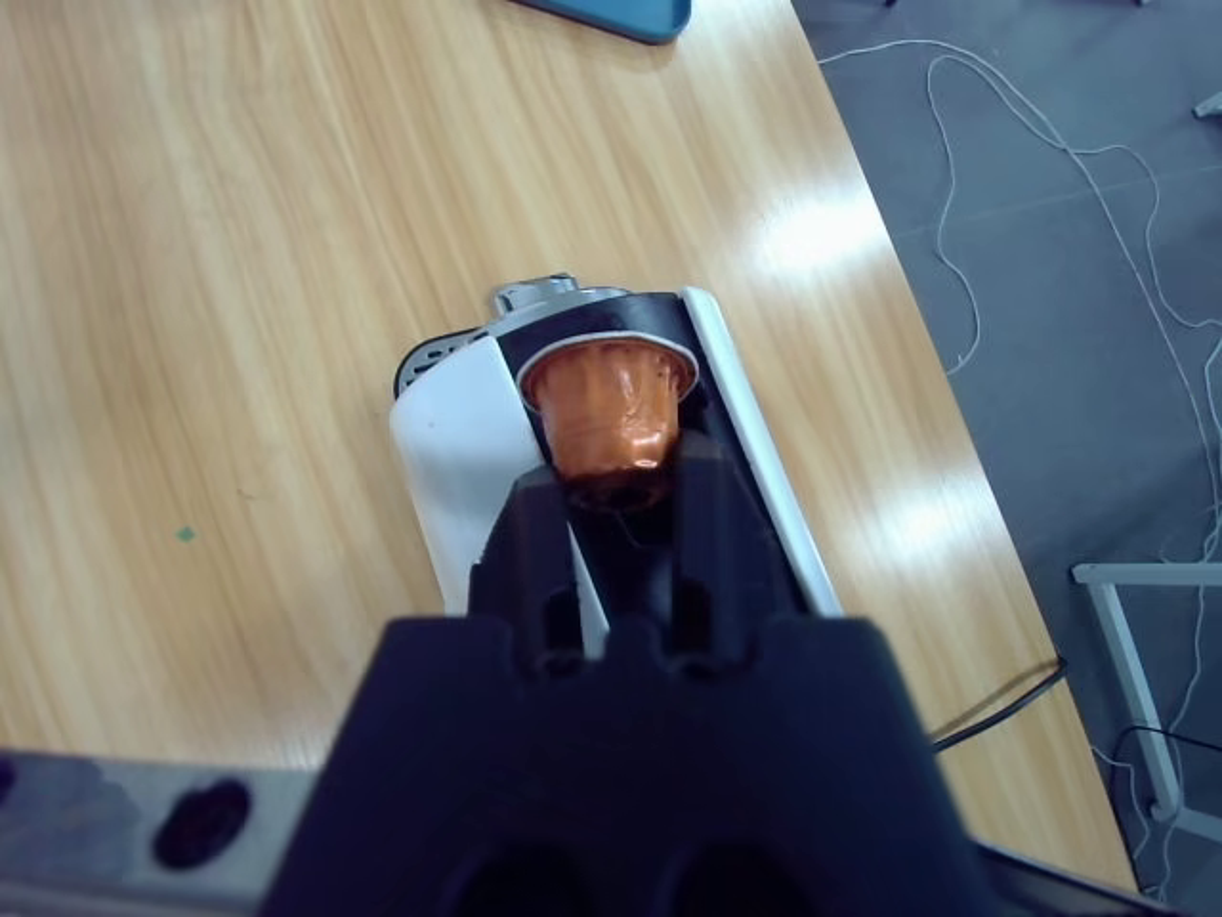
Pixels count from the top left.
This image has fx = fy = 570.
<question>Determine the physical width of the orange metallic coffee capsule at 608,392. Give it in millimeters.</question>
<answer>Something like 34 mm.</answer>
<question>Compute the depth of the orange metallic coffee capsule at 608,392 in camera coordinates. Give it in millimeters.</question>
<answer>111 mm from the camera.</answer>
